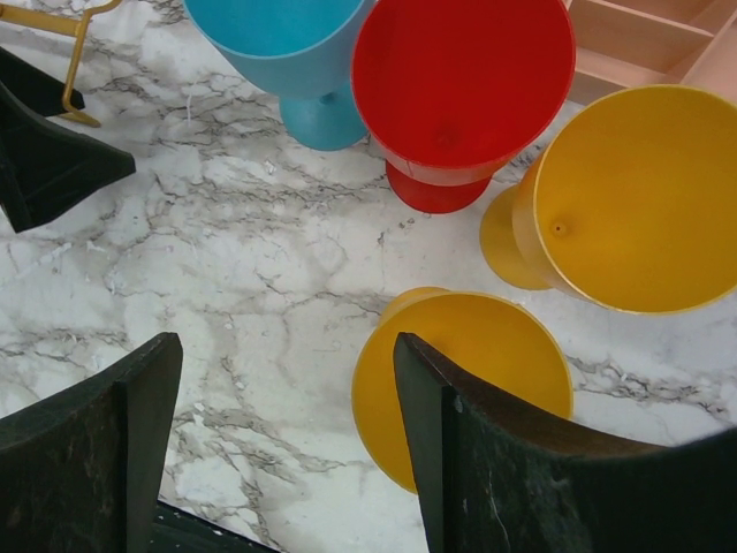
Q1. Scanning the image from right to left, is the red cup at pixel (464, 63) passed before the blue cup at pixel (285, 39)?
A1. yes

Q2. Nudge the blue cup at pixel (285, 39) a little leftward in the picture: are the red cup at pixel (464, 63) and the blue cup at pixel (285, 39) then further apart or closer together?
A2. further apart

